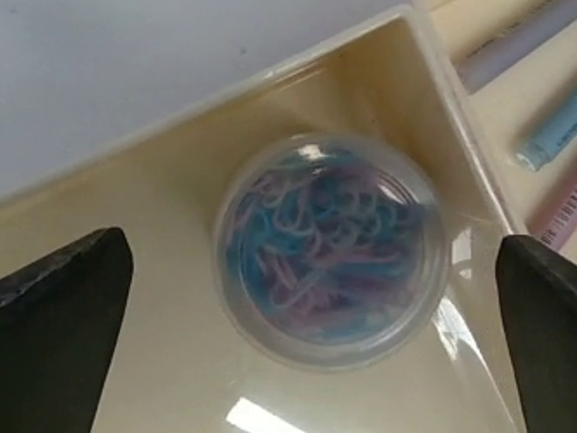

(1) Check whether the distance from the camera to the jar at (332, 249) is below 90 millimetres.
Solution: No.
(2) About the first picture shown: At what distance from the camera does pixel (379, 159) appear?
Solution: Pixel (379, 159) sits about 163 millimetres away.
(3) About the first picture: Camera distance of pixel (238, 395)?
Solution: Depth: 220 millimetres.
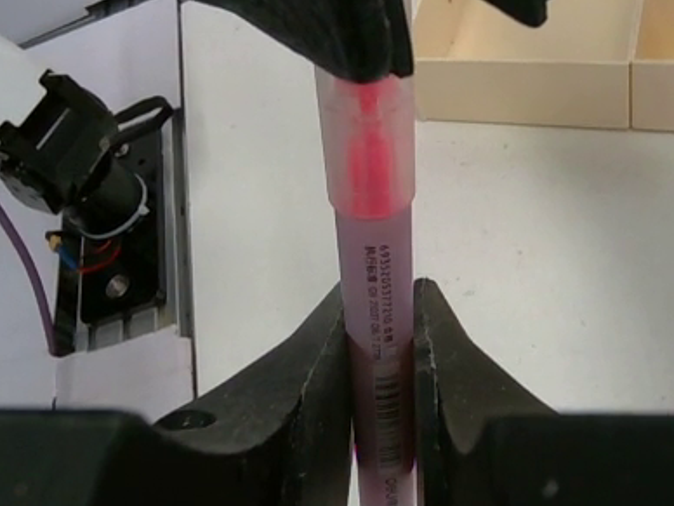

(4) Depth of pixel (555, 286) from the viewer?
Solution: The depth is 439 millimetres.
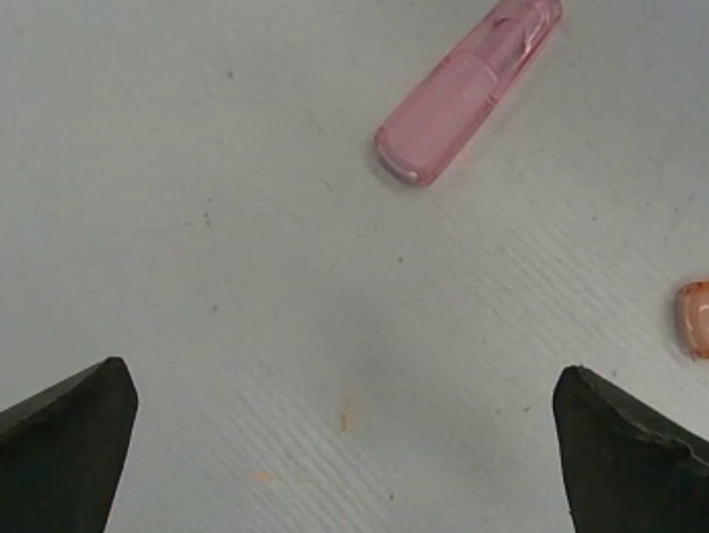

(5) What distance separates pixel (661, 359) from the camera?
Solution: I'd estimate 279 millimetres.
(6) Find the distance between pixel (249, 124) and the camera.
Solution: Pixel (249, 124) sits about 304 millimetres away.
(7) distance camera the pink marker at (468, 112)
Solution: That's 283 millimetres.
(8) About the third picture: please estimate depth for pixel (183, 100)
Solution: It's 308 millimetres away.
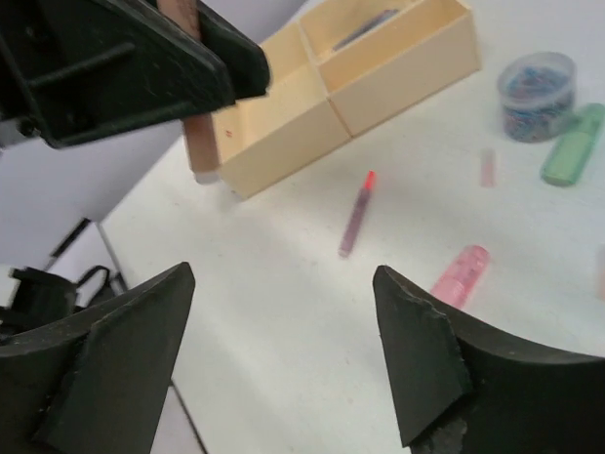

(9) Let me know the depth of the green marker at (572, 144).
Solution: The camera is 325 millimetres from the green marker at (572, 144).
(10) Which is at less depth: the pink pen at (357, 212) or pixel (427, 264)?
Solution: pixel (427, 264)
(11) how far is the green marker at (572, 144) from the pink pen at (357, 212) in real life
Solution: Estimated: 199 millimetres.
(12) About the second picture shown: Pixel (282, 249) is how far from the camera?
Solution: 535 millimetres from the camera.
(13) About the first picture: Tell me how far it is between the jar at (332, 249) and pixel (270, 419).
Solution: Around 80 millimetres, point to point.
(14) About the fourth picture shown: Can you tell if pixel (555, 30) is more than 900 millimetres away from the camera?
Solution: No.
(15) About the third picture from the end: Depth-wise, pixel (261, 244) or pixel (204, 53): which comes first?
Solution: It's pixel (261, 244).
